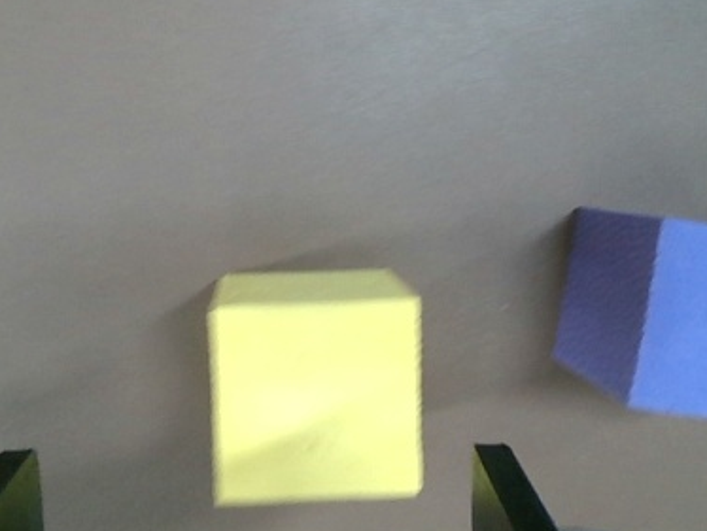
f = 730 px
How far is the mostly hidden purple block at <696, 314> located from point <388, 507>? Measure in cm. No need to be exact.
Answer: Approx. 14 centimeters
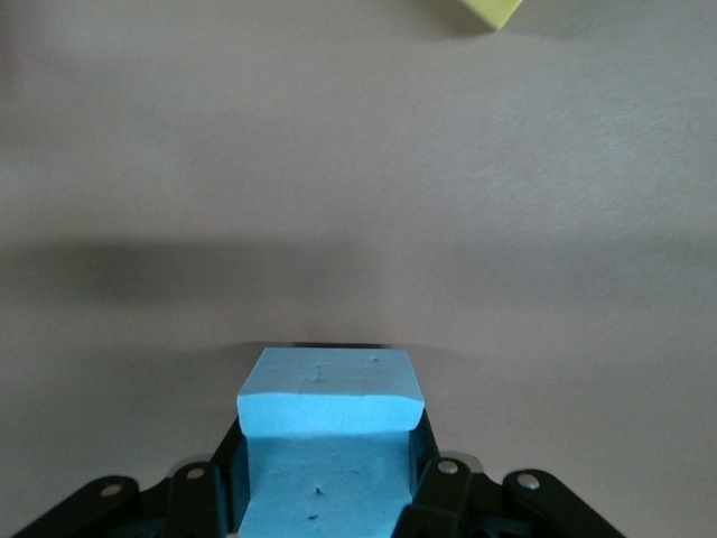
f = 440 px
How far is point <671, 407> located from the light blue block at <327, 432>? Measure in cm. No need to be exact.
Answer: Approx. 18 centimeters
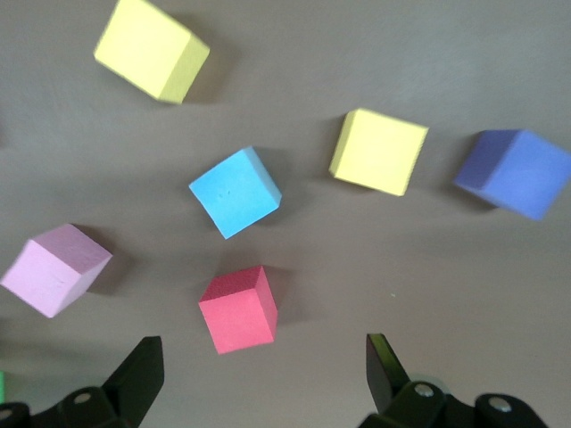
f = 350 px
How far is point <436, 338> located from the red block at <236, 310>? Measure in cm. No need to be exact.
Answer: Approx. 24 centimeters
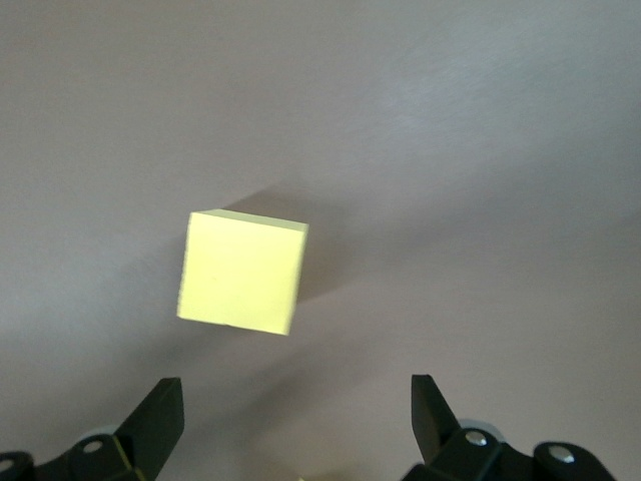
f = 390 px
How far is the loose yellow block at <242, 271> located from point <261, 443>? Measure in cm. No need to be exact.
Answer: Approx. 15 centimeters
